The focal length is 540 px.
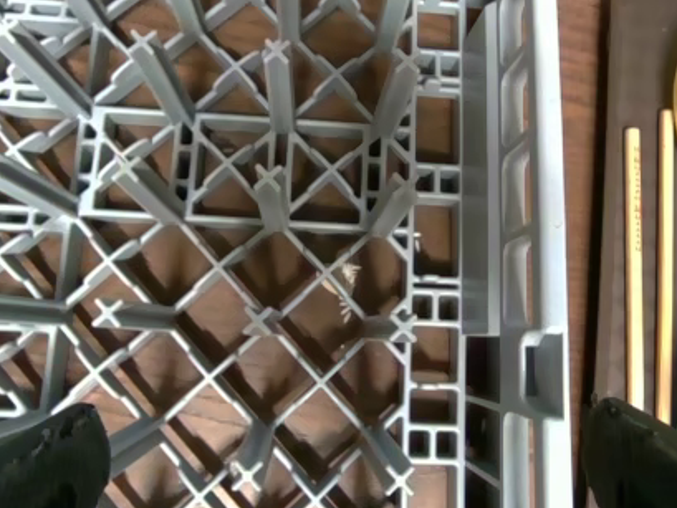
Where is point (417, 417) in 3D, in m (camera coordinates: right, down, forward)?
(0.041, 0.083, 0.276)

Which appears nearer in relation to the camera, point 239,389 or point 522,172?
point 522,172

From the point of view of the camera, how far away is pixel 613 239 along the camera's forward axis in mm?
297

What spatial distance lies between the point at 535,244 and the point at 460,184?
89mm

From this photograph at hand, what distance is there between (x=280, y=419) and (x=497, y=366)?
10.9 cm

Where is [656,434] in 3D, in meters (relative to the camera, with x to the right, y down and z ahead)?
(0.044, 0.025, 0.074)

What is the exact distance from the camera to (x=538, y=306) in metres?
0.20

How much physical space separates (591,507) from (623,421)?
240 millimetres

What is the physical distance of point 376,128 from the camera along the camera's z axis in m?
0.28

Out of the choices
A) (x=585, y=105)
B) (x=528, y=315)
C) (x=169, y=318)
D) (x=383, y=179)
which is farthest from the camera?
(x=585, y=105)

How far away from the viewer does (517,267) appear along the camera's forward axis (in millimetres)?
225

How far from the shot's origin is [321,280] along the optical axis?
0.891 feet

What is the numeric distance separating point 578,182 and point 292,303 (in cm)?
17.6

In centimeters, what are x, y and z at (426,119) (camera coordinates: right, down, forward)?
(5.0, -7.6, 30.3)

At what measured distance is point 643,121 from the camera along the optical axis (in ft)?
1.02

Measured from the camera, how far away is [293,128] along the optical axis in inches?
10.96

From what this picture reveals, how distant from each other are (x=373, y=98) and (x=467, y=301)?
4.90 inches

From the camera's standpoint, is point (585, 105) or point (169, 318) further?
point (585, 105)

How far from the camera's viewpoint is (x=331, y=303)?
0.29m

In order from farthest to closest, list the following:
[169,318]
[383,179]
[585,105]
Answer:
1. [585,105]
2. [383,179]
3. [169,318]

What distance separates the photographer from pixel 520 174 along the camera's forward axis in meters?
0.22

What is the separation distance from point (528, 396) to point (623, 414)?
134 mm
